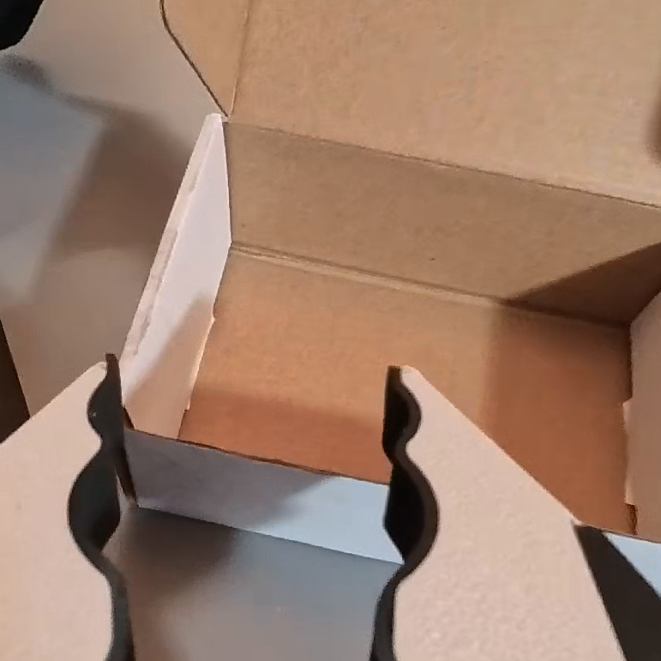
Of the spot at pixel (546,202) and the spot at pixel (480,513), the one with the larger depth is the spot at pixel (546,202).
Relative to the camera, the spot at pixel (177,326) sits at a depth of 19.3 cm.
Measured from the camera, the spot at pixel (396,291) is 25.2 cm away.
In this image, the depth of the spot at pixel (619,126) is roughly 21.4 cm.
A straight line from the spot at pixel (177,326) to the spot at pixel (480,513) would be 12.2 cm long.
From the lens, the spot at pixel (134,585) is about 17.6 cm away.
